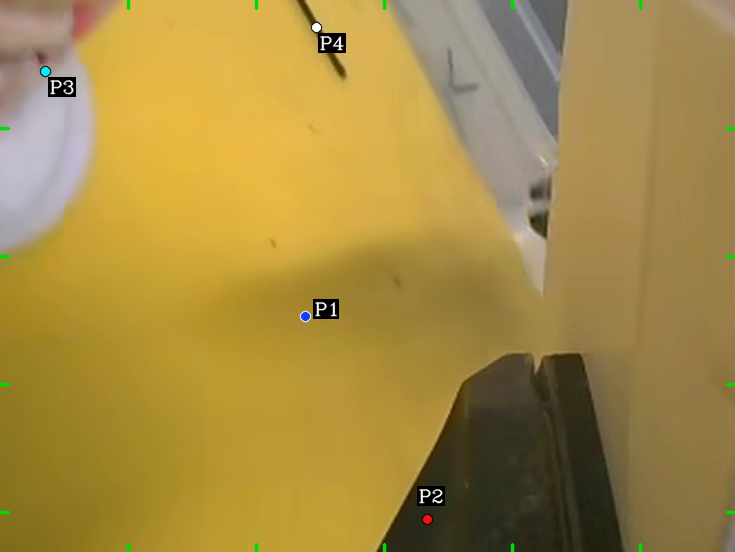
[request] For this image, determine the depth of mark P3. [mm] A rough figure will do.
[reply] 186mm
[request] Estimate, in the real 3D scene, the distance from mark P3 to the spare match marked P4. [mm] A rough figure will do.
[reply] 209mm
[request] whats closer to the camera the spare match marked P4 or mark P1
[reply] mark P1
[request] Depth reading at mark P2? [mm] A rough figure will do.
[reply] 65mm
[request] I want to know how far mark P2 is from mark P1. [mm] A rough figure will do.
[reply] 203mm
